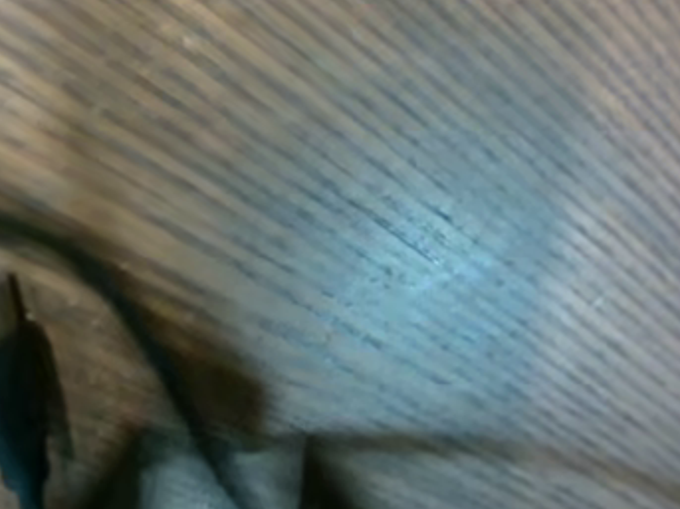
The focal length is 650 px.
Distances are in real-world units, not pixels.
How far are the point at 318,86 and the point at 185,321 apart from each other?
0.119 ft

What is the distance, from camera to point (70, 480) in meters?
0.092

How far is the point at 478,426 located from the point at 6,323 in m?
0.083

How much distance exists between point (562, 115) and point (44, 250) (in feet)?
0.241

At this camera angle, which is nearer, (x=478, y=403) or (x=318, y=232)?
(x=318, y=232)

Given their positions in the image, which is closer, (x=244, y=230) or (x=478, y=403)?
(x=244, y=230)

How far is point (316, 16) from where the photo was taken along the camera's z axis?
7.6 cm

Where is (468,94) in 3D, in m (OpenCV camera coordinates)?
(0.017, -0.021, 0.089)

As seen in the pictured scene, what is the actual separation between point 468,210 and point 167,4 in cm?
5.2

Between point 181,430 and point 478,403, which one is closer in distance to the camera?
point 181,430

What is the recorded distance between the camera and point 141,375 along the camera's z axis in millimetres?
89

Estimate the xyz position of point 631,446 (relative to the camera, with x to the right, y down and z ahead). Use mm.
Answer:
(57, 38, 141)

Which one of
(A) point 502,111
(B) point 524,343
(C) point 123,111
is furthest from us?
(B) point 524,343

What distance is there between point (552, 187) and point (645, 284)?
0.031 meters

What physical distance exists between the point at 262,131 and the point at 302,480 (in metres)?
0.062

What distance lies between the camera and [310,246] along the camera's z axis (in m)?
0.090

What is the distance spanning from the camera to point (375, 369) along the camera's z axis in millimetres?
105

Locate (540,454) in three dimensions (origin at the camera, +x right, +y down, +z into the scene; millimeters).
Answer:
(37, 38, 132)

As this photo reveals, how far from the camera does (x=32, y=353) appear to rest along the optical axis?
0.262 ft

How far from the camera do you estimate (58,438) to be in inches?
3.45

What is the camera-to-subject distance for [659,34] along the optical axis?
0.097 metres

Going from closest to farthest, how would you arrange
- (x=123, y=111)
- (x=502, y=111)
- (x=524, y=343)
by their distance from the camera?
(x=123, y=111) → (x=502, y=111) → (x=524, y=343)

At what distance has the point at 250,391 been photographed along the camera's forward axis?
3.84 inches
